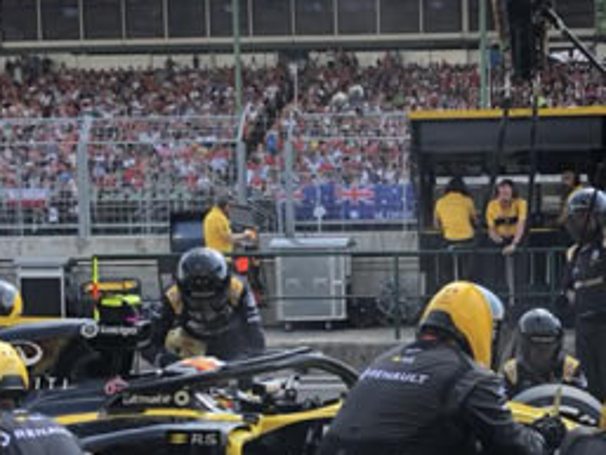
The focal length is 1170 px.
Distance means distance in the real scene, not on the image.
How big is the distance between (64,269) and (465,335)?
1059cm

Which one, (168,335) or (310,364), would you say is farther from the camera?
(168,335)

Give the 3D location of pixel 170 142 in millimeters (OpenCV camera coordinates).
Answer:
(-1741, -1136, 15978)

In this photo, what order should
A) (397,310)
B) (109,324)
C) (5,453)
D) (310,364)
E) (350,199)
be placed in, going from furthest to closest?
(350,199), (397,310), (109,324), (310,364), (5,453)

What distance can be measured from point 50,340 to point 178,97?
26784mm

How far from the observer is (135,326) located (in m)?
7.25

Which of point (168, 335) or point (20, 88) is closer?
point (168, 335)

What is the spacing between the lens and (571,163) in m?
14.6

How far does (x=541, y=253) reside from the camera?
46.0 ft

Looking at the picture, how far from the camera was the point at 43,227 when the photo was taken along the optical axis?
15.9 metres

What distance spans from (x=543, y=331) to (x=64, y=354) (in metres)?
2.91

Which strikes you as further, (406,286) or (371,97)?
(371,97)

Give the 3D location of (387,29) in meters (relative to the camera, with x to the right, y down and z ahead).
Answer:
(2.81, -6.52, 38.39)

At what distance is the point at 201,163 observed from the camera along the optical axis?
52.8 ft

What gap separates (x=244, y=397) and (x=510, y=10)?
9.15 ft

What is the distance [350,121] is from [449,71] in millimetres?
19216

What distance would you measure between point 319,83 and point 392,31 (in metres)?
4.63

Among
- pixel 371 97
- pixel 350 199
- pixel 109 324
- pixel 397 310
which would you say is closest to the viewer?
pixel 109 324

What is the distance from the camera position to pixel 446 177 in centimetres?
1546

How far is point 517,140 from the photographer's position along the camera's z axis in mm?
14469

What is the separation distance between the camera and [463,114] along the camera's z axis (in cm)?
1494

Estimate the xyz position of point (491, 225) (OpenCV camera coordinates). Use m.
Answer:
(2.10, -0.03, 12.86)

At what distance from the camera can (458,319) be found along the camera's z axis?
14.8 feet
